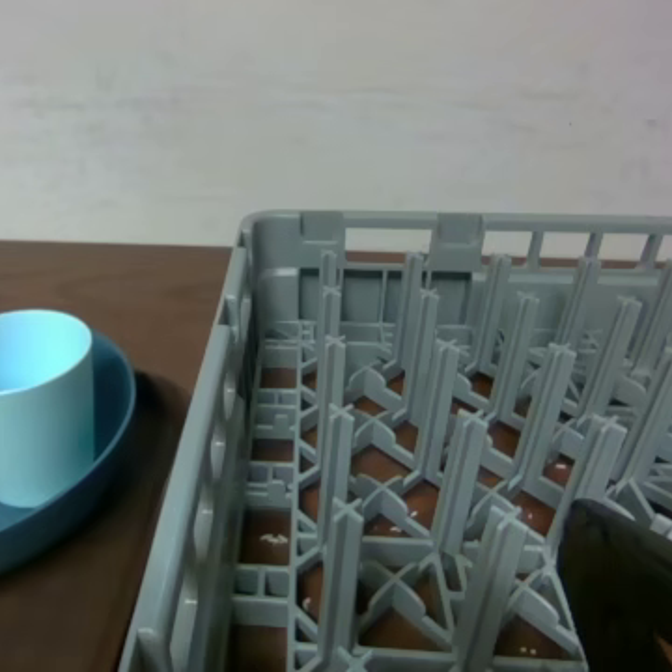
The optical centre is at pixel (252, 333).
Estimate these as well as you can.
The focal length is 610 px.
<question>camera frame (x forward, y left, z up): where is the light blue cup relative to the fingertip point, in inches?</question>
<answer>(8.7, 5.0, 0.7)</answer>
